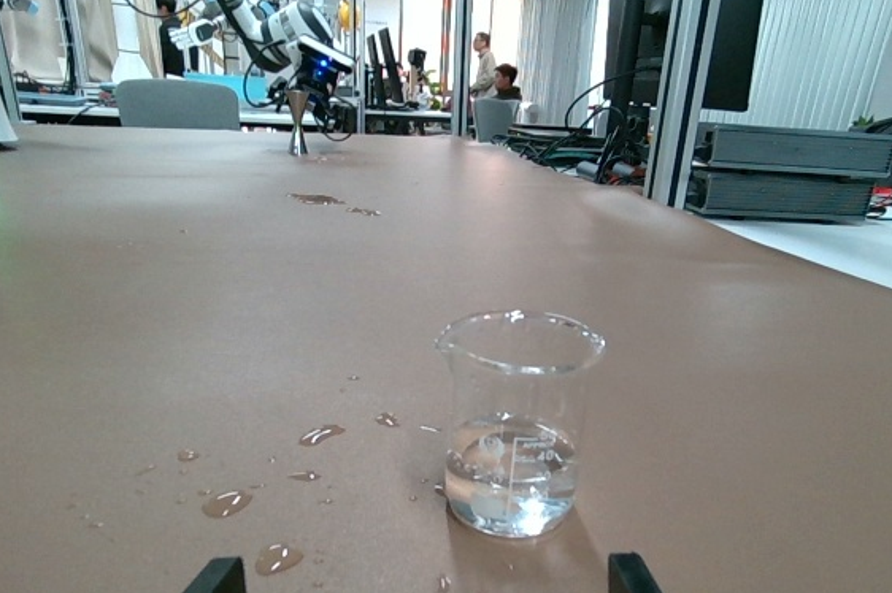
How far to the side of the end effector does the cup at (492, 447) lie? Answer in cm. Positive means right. 1.8
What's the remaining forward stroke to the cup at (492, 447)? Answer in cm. 2.8
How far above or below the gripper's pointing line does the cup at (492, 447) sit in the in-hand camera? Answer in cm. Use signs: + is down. -2.3
